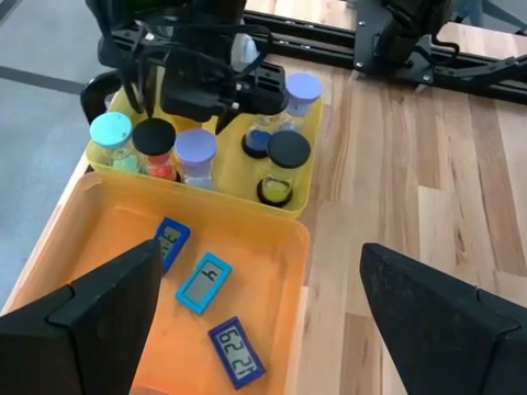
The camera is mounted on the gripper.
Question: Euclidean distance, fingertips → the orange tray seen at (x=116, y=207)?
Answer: 14.3 inches

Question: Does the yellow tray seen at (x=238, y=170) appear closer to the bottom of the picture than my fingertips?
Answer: no

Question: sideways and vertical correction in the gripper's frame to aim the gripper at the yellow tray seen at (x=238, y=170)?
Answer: 0.2 inches left and 2.8 inches down

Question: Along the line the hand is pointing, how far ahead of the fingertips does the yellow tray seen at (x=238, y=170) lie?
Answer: 14.5 inches

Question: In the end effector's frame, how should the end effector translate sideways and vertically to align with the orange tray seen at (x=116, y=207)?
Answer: 6.2 inches left and 4.0 inches down

